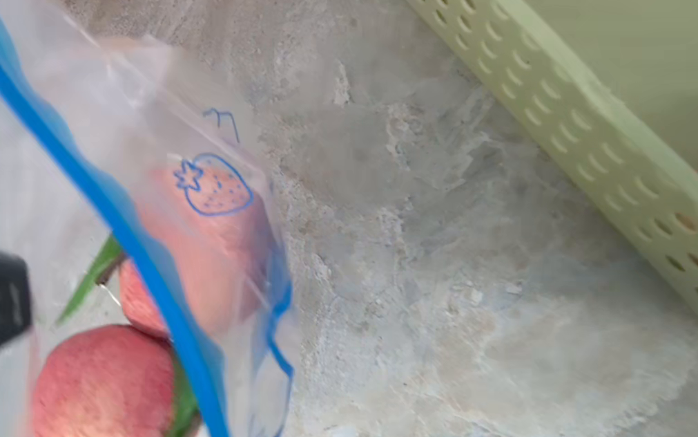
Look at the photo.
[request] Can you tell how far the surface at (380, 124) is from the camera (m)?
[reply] 0.264 meters
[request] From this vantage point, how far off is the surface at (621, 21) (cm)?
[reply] 26.2 centimeters
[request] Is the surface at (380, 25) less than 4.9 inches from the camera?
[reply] no
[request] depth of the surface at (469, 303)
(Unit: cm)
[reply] 24.6 centimeters
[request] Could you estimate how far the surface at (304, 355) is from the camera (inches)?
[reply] 9.7 inches
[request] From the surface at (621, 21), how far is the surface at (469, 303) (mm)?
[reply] 142 millimeters
